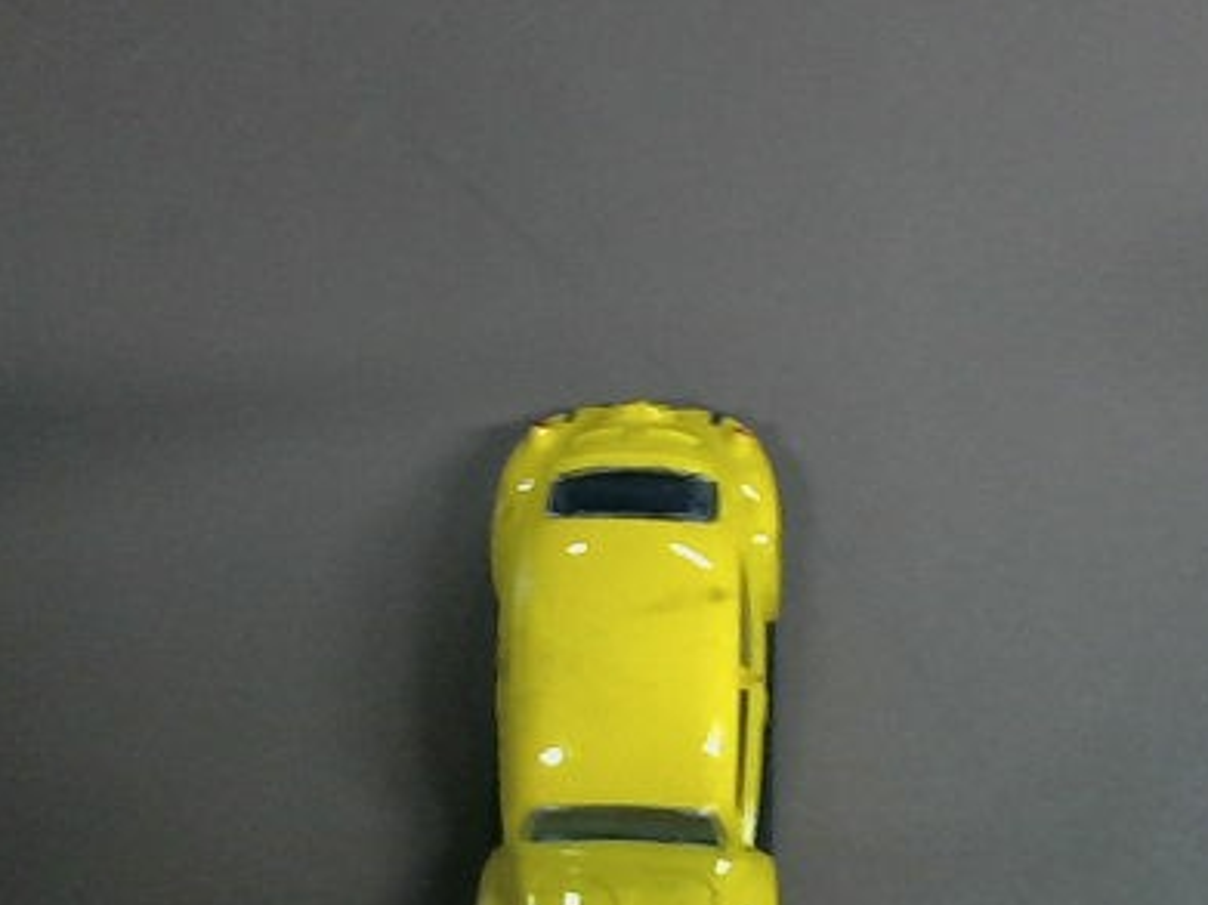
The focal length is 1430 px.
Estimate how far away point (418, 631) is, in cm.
24.2
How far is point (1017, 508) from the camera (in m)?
0.24
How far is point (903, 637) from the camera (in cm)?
24.0
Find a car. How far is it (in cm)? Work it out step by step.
Pixel: (628, 881)
Edge pixels: (500, 729), (769, 731)
Span in the image = √((769 − 500)² + (731 − 729)²) = 269 px
Actual span ≈ 4.1 cm
Depth = focal length × actual span / span in the image = 1430 × 4.1 / 269 = 21.8 cm
